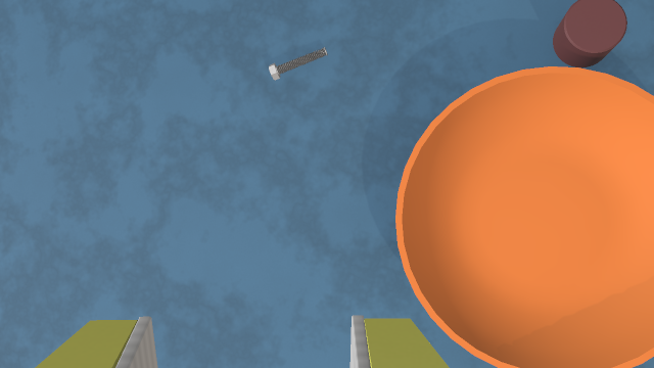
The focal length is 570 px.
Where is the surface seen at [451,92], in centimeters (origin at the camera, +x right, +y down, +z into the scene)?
(6.4, -4.7, 29.5)

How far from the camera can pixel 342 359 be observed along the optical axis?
294mm

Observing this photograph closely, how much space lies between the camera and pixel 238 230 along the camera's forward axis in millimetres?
309

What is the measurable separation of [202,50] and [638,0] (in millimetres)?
227

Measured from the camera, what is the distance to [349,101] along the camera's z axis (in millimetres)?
304

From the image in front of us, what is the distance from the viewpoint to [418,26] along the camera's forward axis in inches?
11.85

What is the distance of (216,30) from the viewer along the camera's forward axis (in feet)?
1.05

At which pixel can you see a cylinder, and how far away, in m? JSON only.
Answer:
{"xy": [589, 32], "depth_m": 0.261}

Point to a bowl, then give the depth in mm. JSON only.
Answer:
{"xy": [536, 220], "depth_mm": 279}

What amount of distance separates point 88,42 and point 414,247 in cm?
22.1

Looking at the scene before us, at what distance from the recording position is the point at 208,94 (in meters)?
0.32

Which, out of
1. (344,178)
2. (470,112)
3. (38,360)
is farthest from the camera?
(38,360)

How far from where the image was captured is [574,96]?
267 mm

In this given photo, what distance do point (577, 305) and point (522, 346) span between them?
3.4 centimetres

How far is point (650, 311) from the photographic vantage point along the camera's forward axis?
0.26m

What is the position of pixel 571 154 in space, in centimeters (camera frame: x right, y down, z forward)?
(11.9, -1.4, 27.9)

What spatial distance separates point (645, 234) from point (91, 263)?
0.940ft

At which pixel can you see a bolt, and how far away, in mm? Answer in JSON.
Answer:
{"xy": [295, 62], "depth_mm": 305}

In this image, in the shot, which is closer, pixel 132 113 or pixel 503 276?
pixel 503 276

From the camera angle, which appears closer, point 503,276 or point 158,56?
point 503,276
